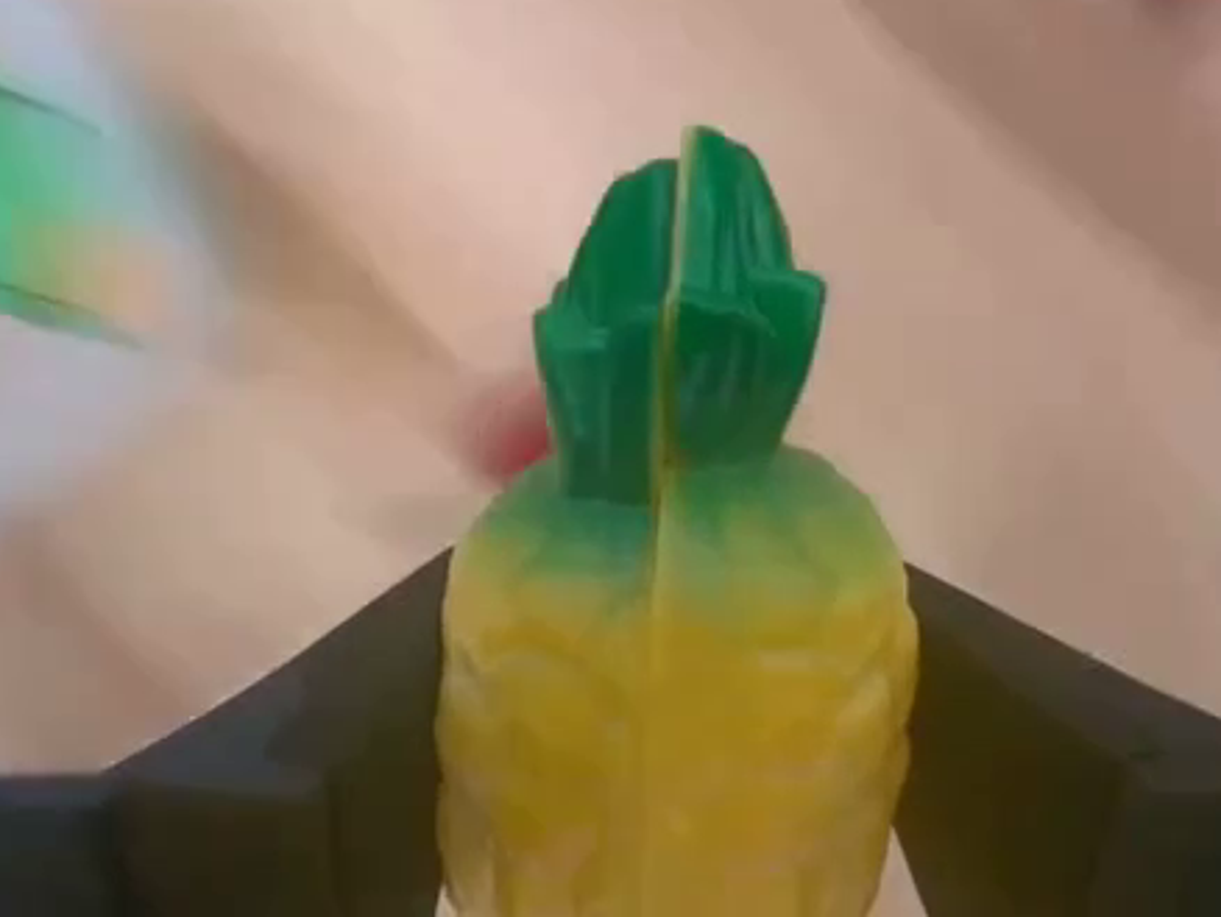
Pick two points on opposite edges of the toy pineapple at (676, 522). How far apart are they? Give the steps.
Physical span ≈ 3.6 cm
Edge pixels: (480, 522), (879, 522)
Span in pixels = 879 - 480 = 399 px
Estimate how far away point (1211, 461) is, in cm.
17.4
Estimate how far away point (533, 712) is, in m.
0.071
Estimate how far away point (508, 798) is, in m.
0.072
